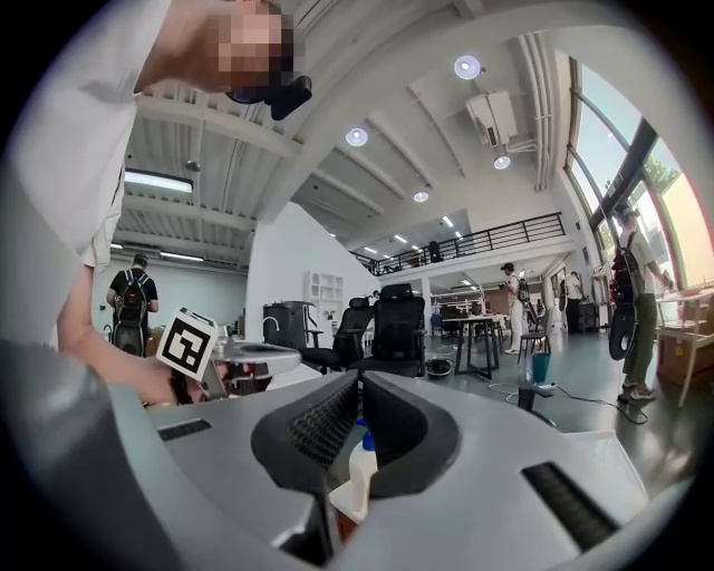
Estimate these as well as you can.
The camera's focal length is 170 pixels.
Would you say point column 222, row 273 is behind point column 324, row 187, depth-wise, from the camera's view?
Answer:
no
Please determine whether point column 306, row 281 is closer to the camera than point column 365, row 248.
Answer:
yes
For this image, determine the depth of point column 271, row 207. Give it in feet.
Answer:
approx. 7.0 feet
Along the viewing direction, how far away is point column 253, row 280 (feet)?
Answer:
approx. 7.7 feet
